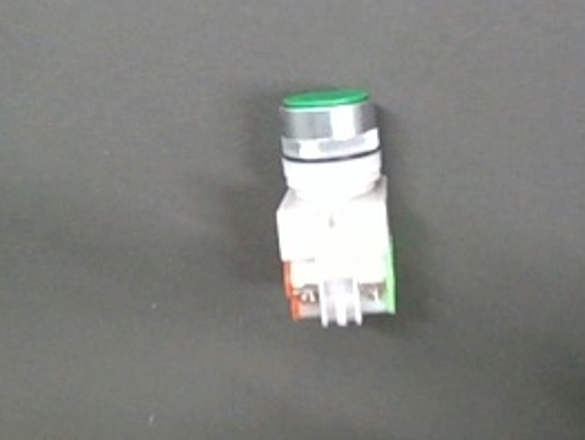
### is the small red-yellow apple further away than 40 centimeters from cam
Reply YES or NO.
Small red-yellow apple not found.

### Length of the straight line joining the spot at (197,77) and the spot at (541,135)? Report lengths in cm.
Around 10.6 centimeters.

### Locate the green button and estimate the distance from the camera (cm).
(336,208), 23.8 centimeters

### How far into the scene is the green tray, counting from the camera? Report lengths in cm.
Not in this picture.

### From the camera, how far is the spot at (472,92)? Report lengths in cm.
Around 25.7 centimeters.

